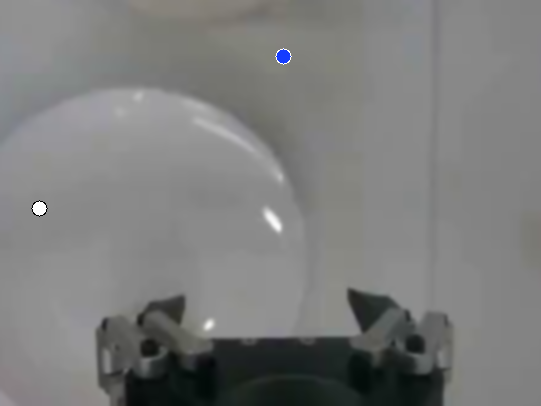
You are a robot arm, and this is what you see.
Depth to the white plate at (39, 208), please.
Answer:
339 millimetres
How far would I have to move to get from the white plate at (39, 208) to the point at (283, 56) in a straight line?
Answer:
283 millimetres
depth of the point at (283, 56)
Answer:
426 millimetres
